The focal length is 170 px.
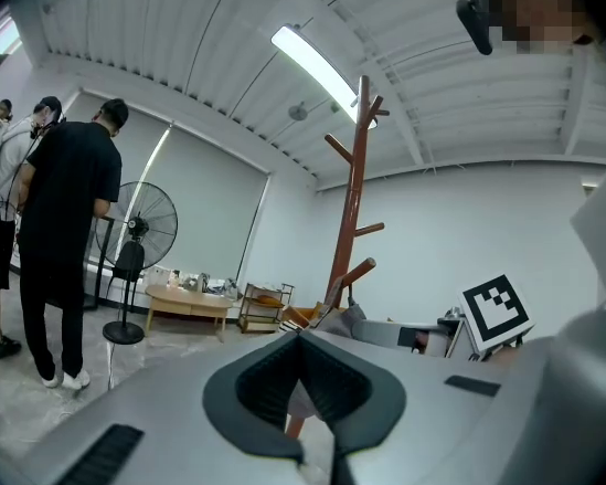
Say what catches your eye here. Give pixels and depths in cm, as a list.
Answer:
- stand (351, 212): 34.7 cm

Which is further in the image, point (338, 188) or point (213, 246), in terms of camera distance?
point (338, 188)

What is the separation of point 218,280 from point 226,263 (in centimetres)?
28.8

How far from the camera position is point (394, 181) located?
2260mm

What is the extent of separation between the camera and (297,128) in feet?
6.908

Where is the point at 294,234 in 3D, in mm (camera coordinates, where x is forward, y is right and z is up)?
(3024, -160, 142)

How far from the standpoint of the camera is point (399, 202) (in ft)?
7.000

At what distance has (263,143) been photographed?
248.3cm

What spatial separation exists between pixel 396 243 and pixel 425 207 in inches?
23.71

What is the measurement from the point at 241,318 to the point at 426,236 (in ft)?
8.988

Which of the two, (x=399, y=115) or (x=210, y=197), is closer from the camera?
(x=399, y=115)

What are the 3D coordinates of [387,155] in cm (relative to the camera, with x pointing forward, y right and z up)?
(213.9, 122.7, 126.7)

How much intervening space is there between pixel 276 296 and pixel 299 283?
1.770 ft

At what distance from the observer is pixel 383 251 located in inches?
83.55

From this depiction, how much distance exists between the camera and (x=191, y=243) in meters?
2.065

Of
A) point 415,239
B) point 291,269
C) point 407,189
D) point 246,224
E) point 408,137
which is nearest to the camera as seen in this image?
point 408,137

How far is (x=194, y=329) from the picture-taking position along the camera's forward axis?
1.700m

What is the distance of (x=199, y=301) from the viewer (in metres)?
1.581
